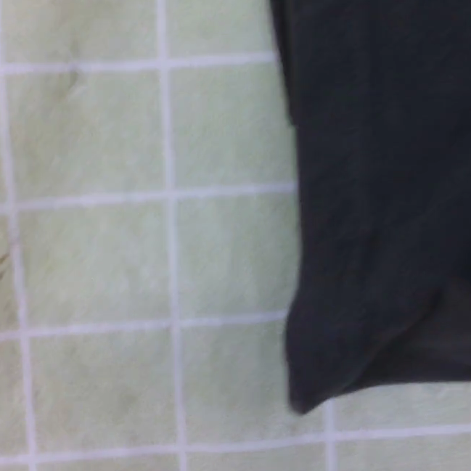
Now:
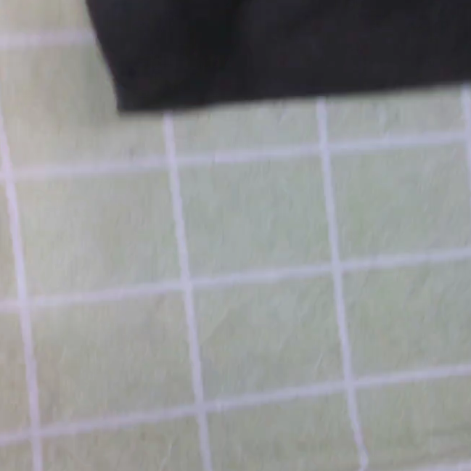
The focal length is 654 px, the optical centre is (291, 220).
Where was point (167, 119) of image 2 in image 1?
[329, 399]
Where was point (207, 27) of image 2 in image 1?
[371, 314]
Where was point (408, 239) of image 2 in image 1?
out of view
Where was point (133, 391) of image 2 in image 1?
out of view
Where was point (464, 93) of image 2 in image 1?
out of view
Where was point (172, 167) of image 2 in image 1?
[331, 442]
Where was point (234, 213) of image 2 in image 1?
out of view
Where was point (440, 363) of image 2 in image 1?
out of view
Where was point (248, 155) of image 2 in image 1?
[404, 433]
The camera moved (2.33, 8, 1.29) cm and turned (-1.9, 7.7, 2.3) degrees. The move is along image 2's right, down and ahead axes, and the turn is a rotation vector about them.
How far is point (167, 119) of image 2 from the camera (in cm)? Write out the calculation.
In image 1: (329, 399)
Lens distortion: small
With the camera's turn undone = (329, 399) rotated by (1.9, -7.7, -2.3) degrees = (248, 376)
Shift in y = 376 - 119 = 257 px
Pixels from centre = 376 - 220 = 156 px
Depth = (focal length * move down - pixels from centre * move ahead) / shift = (654 * 8 - 156 * 1.29) / 257 = (5232 - 201.24) / 257 = 5030.76 / 257 = 19.6 cm
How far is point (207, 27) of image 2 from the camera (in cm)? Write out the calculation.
In image 1: (371, 314)
Lens distortion: small
With the camera's turn undone = (371, 314) rotated by (1.9, -7.7, -2.3) degrees = (286, 290)
Shift in y = 290 - 27 = 263 px
Pixels from centre = 290 - 220 = 70 px
Depth = (focal length * move down - pixels from centre * move ahead) / shift = (654 * 8 - 70 * 1.29) / 263 = (5232 - 90.3) / 263 = 5141.7 / 263 = 19.6 cm
